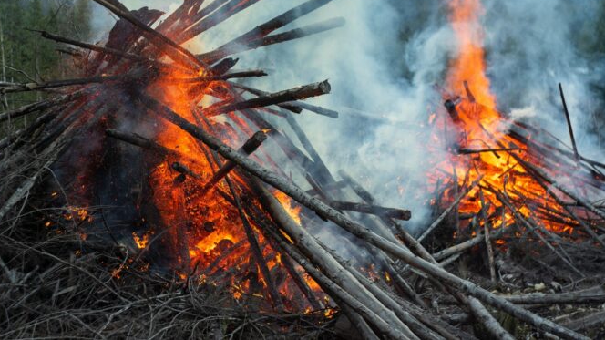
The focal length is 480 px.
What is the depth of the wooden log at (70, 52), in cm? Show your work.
Endpoints: (57, 47), (85, 57)
True size ≈ 37.0 cm
Apparent size = √((85 − 57)² + (57 − 47)²) = 30 px
Depth = focal length × true size / apparent size = 480 × 37.0 / 30 = 592.0 cm
